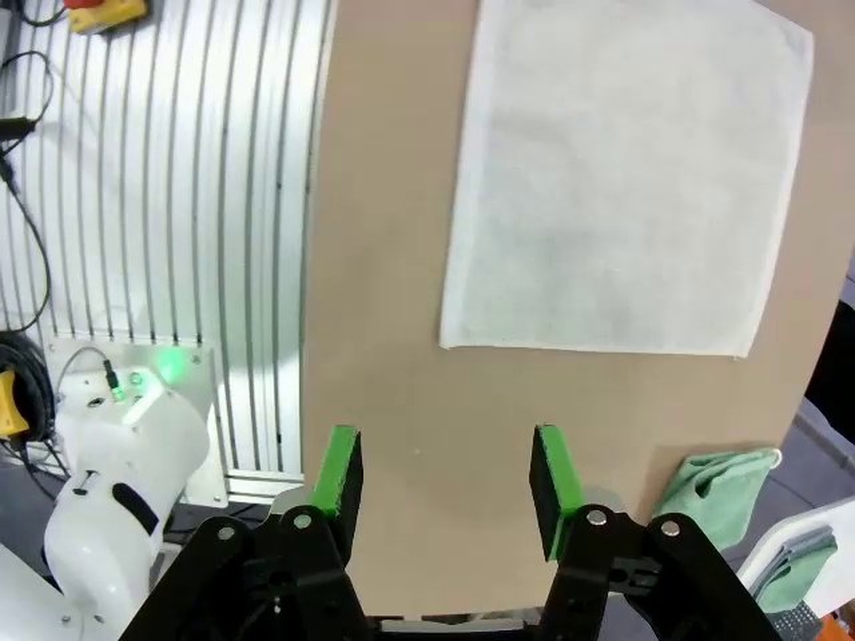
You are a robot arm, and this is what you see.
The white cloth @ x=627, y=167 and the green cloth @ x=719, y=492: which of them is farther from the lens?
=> the green cloth
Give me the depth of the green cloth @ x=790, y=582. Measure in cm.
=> approx. 62.5 cm
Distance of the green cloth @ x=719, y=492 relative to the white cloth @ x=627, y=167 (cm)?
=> approx. 41.4 cm
